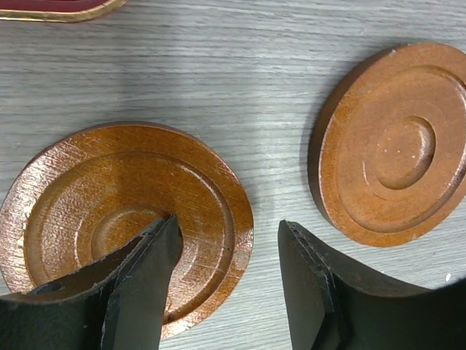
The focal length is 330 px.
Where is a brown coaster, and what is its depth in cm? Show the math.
Pixel: (94, 212)
Edge pixels: (12, 185), (249, 259)
Apparent size = sqrt((249 - 12)**2 + (259 - 185)**2) = 248 px
Physical size ~ 10.5 cm
Distance = focal length * physical size / apparent size = 330 * 10.5 / 248 = 14.0 cm
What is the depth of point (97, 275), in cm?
8.2
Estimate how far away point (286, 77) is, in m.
0.15
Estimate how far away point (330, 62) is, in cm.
15.2
